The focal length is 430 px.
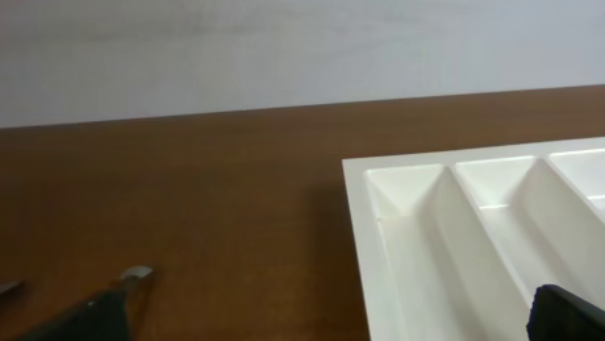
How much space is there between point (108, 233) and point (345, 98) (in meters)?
0.351

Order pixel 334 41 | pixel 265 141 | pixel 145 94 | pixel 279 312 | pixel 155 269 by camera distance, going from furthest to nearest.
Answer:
pixel 145 94 → pixel 334 41 → pixel 265 141 → pixel 155 269 → pixel 279 312

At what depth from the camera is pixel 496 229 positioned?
0.358 m

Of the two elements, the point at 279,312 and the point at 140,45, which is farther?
the point at 140,45

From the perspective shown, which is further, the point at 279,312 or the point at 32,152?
the point at 32,152

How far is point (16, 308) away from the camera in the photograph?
0.336m

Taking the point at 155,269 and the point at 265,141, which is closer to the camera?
the point at 155,269

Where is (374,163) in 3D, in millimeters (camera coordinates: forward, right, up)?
(375, 64, 6)

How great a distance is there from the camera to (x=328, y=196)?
419 millimetres

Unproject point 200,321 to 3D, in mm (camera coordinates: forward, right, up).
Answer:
(306, -71, -106)

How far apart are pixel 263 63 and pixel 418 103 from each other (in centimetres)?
22.0

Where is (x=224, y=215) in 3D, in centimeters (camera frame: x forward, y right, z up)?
(41.0, -7.3, -4.2)

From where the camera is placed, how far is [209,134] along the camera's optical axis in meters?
0.556

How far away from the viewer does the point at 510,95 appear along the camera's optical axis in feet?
1.896

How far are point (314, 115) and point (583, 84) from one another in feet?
1.291

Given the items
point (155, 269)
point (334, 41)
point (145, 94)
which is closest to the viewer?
point (155, 269)

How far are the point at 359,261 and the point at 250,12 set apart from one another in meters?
0.393

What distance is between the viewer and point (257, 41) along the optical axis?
56.6 cm

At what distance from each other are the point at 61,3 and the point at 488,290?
582mm

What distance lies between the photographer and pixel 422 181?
372 millimetres

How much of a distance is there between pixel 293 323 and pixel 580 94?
51.7cm

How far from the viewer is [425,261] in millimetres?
335

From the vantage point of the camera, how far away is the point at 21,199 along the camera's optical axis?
1.536ft
